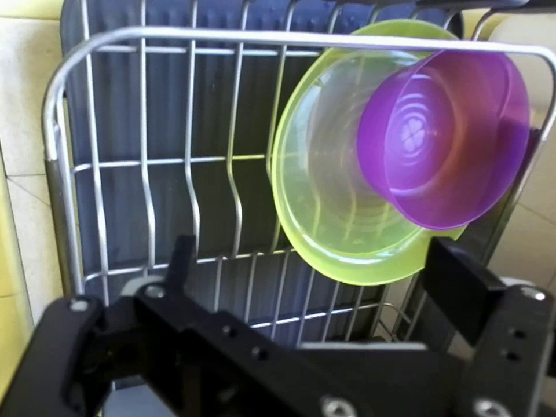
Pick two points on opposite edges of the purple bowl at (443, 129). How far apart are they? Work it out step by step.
Actual size: about 11.9 cm
Edge pixels: (357, 135), (527, 144)
Size in pixels = sqrt((527 - 357)^2 + (144 - 135)^2) = 170 px
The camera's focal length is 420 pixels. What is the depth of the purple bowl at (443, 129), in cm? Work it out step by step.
Depth = focal length * actual size / size in pixels = 420 * 11.9 / 170 = 29.4 cm
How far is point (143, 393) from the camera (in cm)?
37.5
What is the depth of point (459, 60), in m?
0.289
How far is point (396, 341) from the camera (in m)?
0.447
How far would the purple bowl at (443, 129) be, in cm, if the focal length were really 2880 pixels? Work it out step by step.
Depth = focal length * actual size / size in pixels = 2880 * 11.9 / 170 = 201.6 cm
